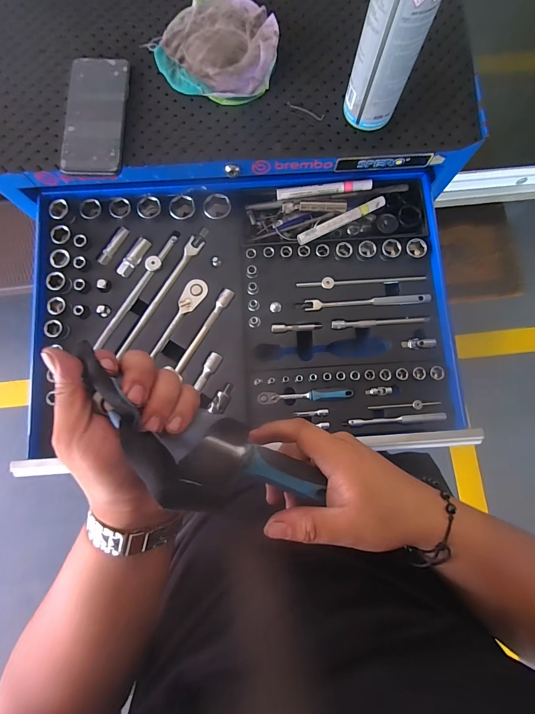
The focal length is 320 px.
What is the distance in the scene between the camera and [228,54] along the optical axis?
0.405 meters

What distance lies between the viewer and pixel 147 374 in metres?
0.212

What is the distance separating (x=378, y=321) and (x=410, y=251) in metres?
0.118

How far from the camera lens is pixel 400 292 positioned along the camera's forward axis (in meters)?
0.475

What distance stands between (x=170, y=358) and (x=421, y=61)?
1.733 feet

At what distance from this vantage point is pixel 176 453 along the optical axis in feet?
0.701

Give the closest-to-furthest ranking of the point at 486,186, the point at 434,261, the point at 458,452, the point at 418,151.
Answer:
1. the point at 418,151
2. the point at 434,261
3. the point at 458,452
4. the point at 486,186

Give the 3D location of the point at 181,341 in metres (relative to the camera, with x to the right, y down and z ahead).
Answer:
(-0.125, -0.022, 0.459)

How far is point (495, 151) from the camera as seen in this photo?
5.632ft

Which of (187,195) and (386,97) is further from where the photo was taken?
(187,195)

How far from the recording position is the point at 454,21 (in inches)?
16.65

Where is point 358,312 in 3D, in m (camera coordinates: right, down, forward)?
(0.133, -0.065, 0.461)

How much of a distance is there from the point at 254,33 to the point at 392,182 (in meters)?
0.271

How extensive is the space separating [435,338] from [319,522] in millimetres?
344

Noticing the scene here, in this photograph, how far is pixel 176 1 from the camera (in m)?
0.436

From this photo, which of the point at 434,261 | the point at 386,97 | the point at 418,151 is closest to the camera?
the point at 386,97

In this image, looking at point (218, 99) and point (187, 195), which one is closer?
point (218, 99)

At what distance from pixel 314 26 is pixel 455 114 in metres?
0.229

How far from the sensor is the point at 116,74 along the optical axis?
412 millimetres

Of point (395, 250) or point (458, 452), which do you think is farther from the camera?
point (458, 452)

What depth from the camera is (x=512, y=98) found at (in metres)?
1.563

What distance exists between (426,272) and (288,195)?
0.238m

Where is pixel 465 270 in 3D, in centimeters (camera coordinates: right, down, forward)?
(91.8, -40.1, 146.8)
